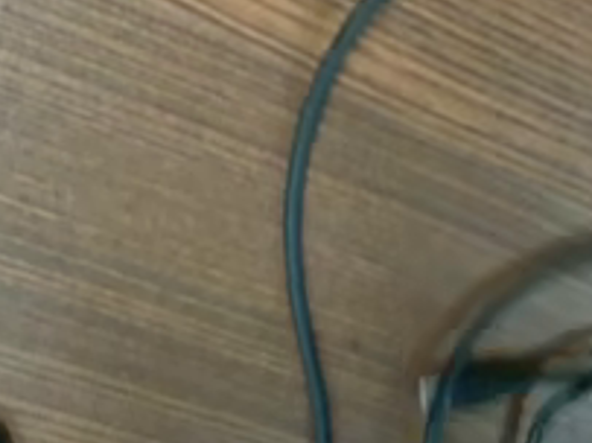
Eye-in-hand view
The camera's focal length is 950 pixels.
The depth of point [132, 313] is 0.230 meters.
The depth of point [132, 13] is 0.214 meters.
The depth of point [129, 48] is 0.216 meters.
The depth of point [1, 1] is 0.208 meters.
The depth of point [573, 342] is 0.256 meters.
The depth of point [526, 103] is 0.237 meters.
